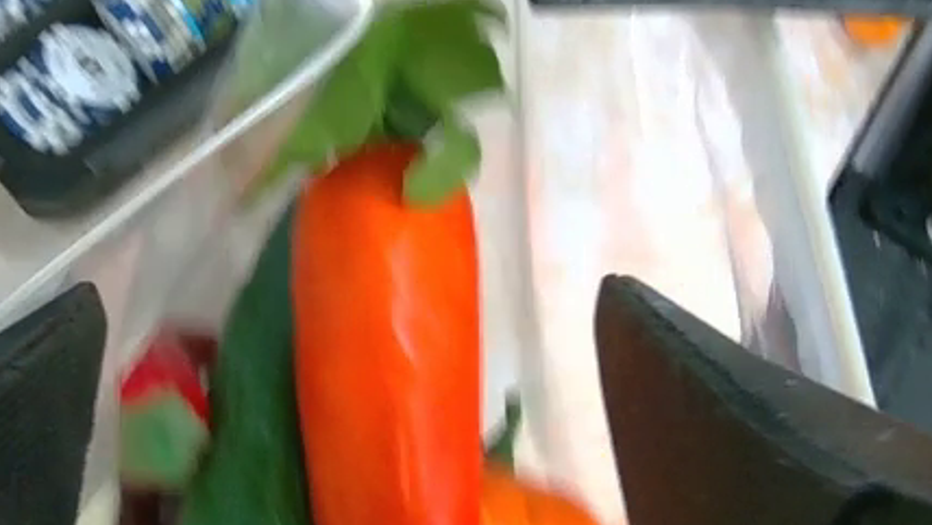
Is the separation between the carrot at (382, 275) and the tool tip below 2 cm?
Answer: Yes
